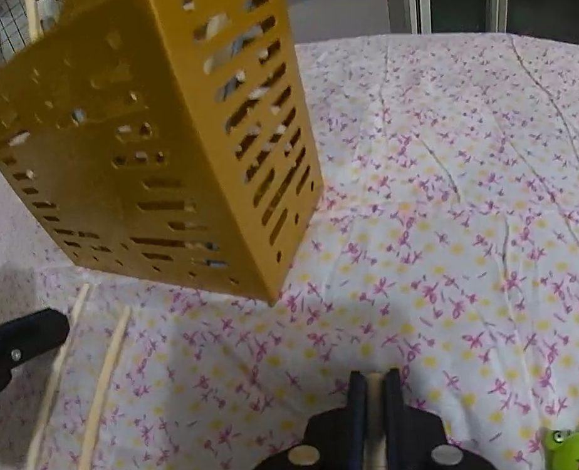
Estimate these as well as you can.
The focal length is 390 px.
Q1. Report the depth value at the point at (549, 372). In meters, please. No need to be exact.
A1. 0.11 m.

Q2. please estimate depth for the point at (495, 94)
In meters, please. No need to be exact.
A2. 0.22 m.

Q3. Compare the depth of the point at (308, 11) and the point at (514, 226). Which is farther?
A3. The point at (308, 11).

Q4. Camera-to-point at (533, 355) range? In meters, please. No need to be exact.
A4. 0.11 m.

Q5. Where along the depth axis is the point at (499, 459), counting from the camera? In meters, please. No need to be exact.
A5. 0.09 m.

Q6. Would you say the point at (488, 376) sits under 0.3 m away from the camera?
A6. Yes.

